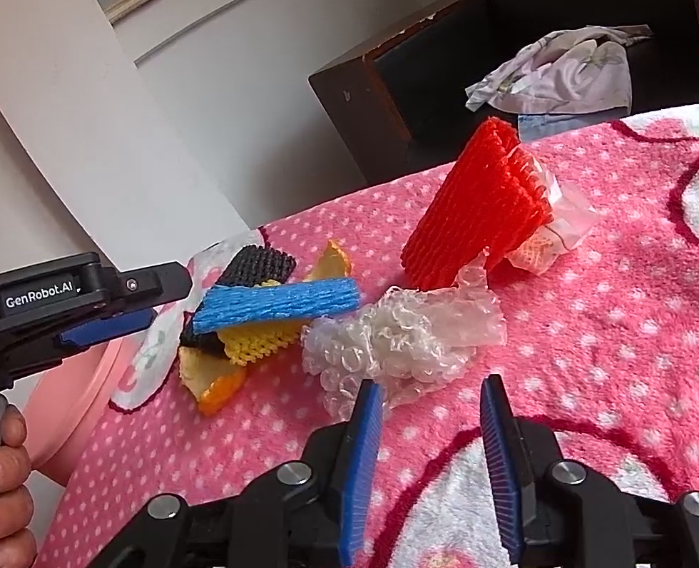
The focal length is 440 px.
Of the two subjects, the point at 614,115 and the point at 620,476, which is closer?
the point at 620,476

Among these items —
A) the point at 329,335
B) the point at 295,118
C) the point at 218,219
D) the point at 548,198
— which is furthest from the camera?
the point at 295,118

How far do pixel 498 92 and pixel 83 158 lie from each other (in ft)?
2.621

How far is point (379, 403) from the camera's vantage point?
11.8cm

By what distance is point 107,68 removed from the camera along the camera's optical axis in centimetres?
70.3

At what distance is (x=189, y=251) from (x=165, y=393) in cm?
61.4

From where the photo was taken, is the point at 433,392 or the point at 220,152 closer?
the point at 433,392

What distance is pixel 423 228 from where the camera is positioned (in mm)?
237

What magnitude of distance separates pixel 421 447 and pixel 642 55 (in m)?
0.781

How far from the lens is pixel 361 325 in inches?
7.80

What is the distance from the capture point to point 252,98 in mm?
1141

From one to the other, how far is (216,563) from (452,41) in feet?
3.225

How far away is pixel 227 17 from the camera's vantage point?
102.6 cm

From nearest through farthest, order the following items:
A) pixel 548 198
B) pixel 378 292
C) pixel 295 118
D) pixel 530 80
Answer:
pixel 548 198 < pixel 378 292 < pixel 530 80 < pixel 295 118

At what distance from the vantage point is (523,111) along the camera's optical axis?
633 millimetres

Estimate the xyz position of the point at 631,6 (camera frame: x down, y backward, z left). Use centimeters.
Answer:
(-59.9, -64.7, -56.5)

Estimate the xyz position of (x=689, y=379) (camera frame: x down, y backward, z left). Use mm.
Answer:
(38, -127, -126)

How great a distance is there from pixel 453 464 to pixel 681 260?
138mm

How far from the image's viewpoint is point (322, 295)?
0.774ft

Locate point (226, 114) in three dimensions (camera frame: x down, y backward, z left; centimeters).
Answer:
(-45.2, -110.7, 35.0)

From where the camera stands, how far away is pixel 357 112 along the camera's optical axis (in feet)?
2.702

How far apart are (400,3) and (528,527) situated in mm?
1658

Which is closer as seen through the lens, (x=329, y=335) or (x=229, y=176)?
(x=329, y=335)
